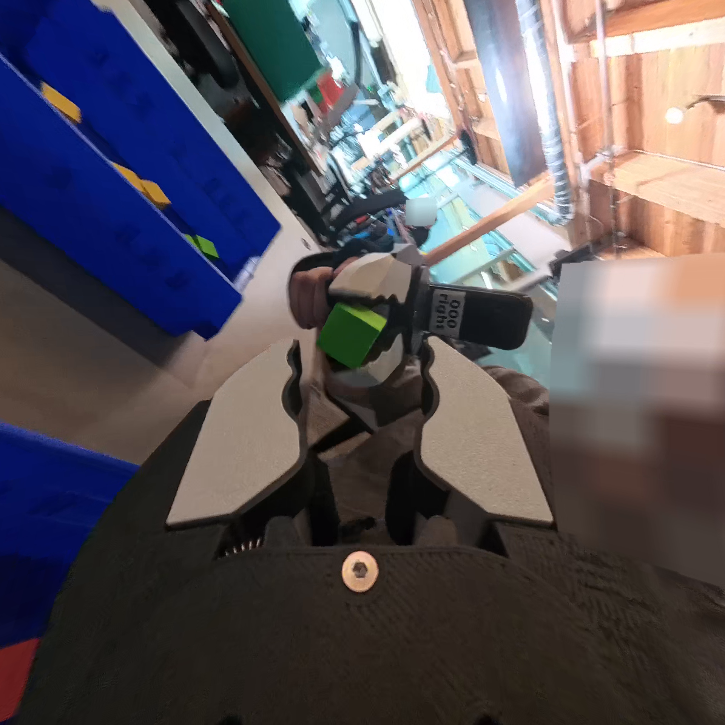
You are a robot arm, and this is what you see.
Question: Depth reading at the spot at 651,218? Measure in feet.
Answer: 12

Question: Can you tell how much farther the camera is from the spot at 597,53 than from the spot at 345,412? Measure in feet.
Answer: 7

Question: What's the distance from my viewpoint to the spot at 185,133? Measure in feet.
Answer: 1

Question: How big is the depth gap between the spot at 284,11 and the spot at 199,331? Measure in feet.
Answer: 3

Question: Compute the depth of the spot at 684,136 in camera coordinates. Measure in feet.
Answer: 9

Question: What's the as-the-crow-flies distance from the spot at 345,412 to the spot at 651,218? Measure in feet.
Answer: 16

Question: How far is the spot at 199,331 from the spot at 597,53? Measure in feet.
Answer: 14

